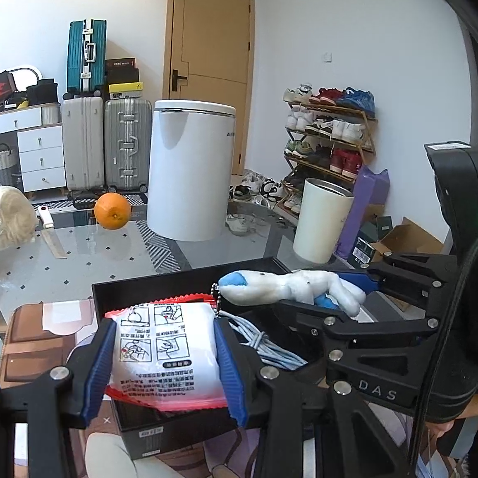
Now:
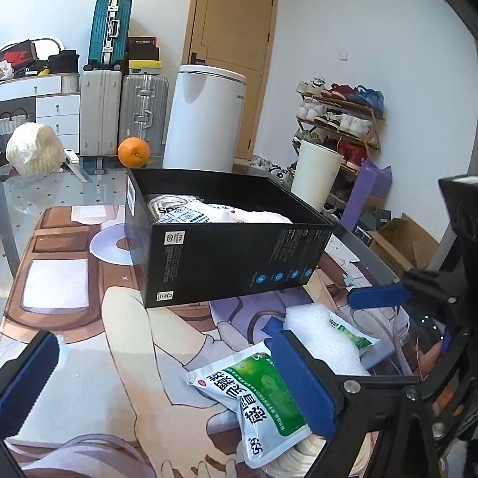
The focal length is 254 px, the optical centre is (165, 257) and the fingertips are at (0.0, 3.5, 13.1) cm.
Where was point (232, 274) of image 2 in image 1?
[222, 423]
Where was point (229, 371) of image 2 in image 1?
out of view
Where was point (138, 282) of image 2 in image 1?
[122, 426]
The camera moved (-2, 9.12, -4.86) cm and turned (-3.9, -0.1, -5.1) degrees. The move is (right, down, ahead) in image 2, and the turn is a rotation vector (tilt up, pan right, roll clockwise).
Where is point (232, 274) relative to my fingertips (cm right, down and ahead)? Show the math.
Match in image 1: (222, 423)
Lens distortion: too large to triangulate
Depth by eye ≈ 19.5 cm
Right of the camera = (x − centre x) × depth ÷ focal length = (232 − 165) × 19.5 ÷ 254 = 5.1 cm
Down from the camera = (y − centre y) × depth ÷ focal length = (274 − 257) × 19.5 ÷ 254 = 1.3 cm
From the fingertips = (right, down, depth) − fingertips = (5.1, 1.3, 19.5) − (0.0, 3.5, 13.1) = (5.1, -2.2, 6.4) cm
Between the fingers? no
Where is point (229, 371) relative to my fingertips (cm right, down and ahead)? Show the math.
Match in image 1: out of view, so can't triangulate
Depth by eye ≈ 14.4 cm
Right of the camera ≈ 4.0 cm
Down from the camera ≈ 7.1 cm
From the fingertips = (right, down, depth) − fingertips = (4.0, 7.1, 14.4) − (0.0, 3.5, 13.1) = (4.0, 3.6, 1.3) cm
Between the fingers? no
